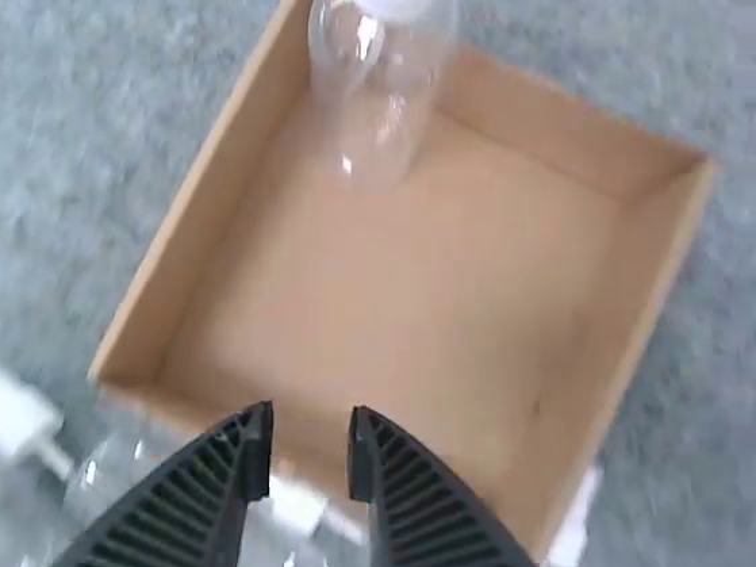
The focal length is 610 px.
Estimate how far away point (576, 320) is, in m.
0.25
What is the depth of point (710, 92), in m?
0.26
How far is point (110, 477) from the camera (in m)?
0.24
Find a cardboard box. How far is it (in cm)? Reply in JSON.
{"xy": [478, 303], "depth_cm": 25.3}
